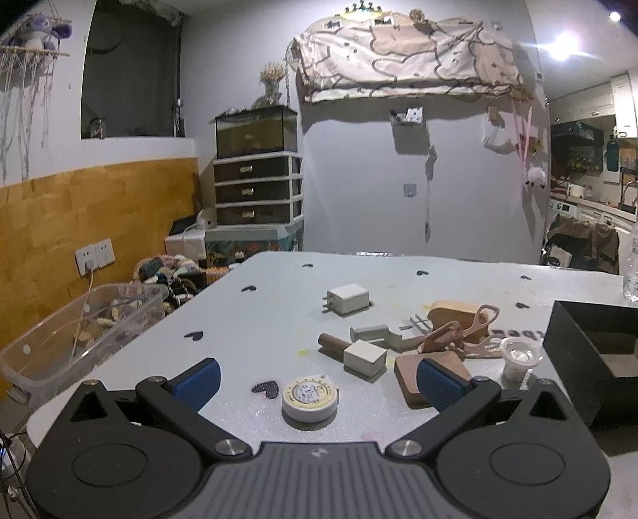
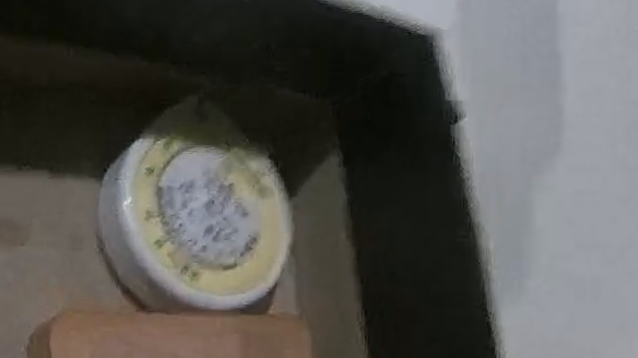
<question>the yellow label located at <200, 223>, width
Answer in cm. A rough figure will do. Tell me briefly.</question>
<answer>Somewhere near 5 centimeters.</answer>
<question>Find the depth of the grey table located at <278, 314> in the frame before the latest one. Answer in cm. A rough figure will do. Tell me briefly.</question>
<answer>That's 45 centimeters.</answer>
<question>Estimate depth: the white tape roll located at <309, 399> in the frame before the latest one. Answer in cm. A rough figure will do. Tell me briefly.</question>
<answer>That's 26 centimeters.</answer>
